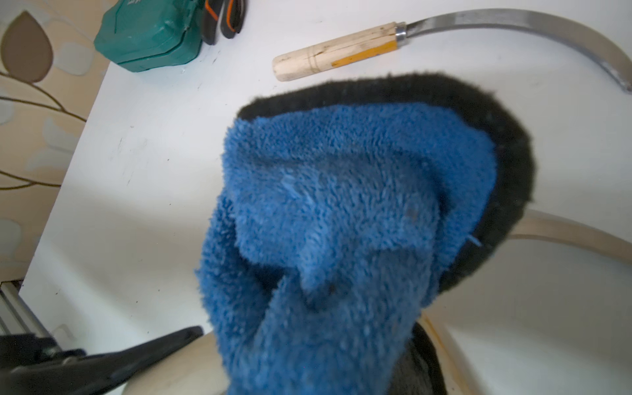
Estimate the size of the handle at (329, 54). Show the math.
Actual span ~ 13.7 cm
Opposite edges: (274, 71), (405, 32)
Span in pixels = sqrt((405 - 274)**2 + (71 - 32)**2) = 137 px
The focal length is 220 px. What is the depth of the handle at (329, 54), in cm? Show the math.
Depth = focal length * actual span / span in pixels = 220 * 13.7 / 137 = 22.0 cm
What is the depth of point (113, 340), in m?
0.275
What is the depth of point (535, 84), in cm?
16.4
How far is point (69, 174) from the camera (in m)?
0.416
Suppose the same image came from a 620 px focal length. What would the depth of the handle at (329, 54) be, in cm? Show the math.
Depth = focal length * actual span / span in pixels = 620 * 13.7 / 137 = 62.0 cm
